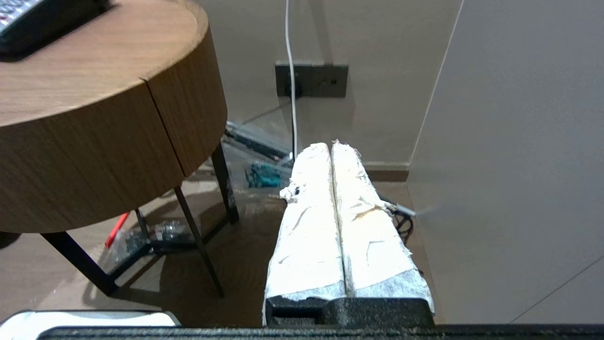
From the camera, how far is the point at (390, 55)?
Approximately 0.669 metres
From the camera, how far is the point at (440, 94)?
Approximately 0.691 metres
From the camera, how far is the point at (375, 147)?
Approximately 0.892 metres
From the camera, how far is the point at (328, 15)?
Approximately 0.613 metres
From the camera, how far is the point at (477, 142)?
Approximately 0.543 metres
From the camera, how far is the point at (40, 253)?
Approximately 0.827 metres
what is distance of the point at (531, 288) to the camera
Approximately 0.409 metres
